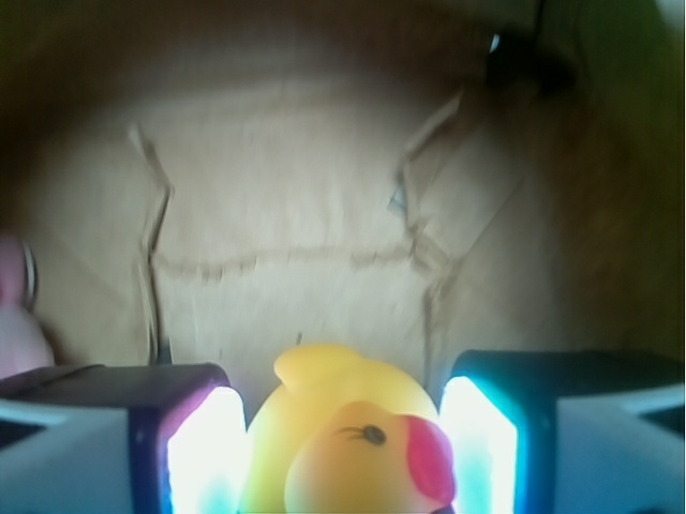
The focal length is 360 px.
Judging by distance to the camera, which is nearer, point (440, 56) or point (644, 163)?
point (644, 163)

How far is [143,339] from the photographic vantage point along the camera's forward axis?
0.132 metres

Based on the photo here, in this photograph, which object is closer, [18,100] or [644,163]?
[644,163]

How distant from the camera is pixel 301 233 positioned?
14.3 centimetres

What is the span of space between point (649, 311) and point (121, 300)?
0.190m

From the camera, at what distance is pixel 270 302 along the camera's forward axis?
0.451ft

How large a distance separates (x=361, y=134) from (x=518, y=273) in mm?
85

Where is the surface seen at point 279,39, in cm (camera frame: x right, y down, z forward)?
(-2.0, -9.3, 14.3)

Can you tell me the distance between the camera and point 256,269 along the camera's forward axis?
14.0 cm

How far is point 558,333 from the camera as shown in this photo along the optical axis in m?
0.132

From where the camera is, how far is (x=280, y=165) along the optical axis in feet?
0.484

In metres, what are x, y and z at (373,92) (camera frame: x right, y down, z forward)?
(0.020, -0.073, 0.150)

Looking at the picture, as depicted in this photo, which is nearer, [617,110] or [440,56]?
[617,110]

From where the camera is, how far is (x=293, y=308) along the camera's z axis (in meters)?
0.137

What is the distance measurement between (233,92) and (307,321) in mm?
103

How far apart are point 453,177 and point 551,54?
0.058m

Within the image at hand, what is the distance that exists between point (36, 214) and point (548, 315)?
21.2cm

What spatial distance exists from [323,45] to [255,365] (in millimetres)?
133

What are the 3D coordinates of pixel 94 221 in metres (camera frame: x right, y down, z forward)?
(-0.095, -0.017, 0.141)

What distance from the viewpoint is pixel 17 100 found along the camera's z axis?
13.6 centimetres

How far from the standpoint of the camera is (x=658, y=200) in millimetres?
108
